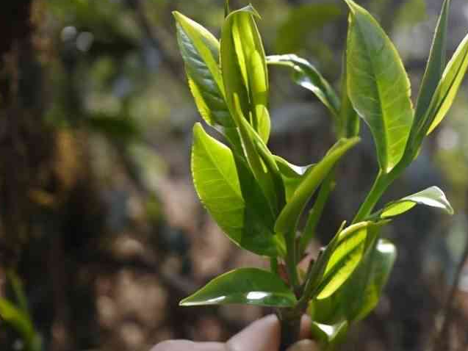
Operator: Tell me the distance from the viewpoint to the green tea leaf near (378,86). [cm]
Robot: About 37 cm from the camera.
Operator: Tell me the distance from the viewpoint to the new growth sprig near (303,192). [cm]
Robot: About 36 cm from the camera.
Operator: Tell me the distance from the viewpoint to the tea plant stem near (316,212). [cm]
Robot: About 40 cm from the camera.
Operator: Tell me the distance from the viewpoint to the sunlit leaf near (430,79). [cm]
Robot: About 37 cm from the camera.
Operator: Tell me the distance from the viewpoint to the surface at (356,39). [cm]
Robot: About 36 cm from the camera.
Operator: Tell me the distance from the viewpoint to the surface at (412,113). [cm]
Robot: About 38 cm from the camera.
